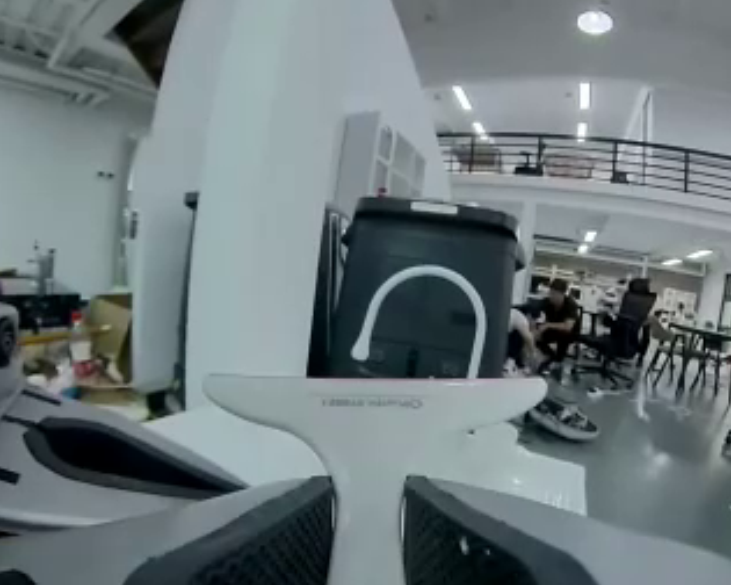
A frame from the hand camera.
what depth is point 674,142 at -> Approx. 4.05 meters.
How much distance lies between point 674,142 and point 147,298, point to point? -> Approx. 6.56 meters.
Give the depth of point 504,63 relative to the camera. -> Approx. 4.66 meters.
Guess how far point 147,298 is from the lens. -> Approx. 1.38 meters.
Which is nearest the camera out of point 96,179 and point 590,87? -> Point 96,179.
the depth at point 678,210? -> Approx. 4.06 meters.
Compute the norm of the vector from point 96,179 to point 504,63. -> Approx. 5.69 meters.
